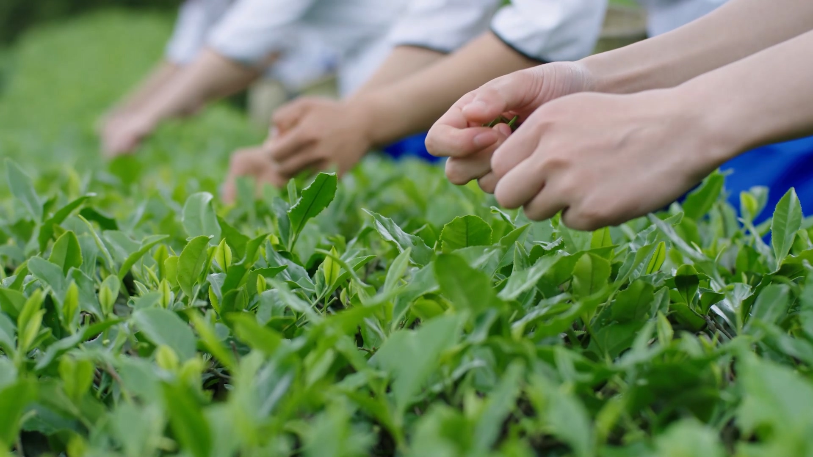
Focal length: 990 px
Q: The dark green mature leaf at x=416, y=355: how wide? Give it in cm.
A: 2.4
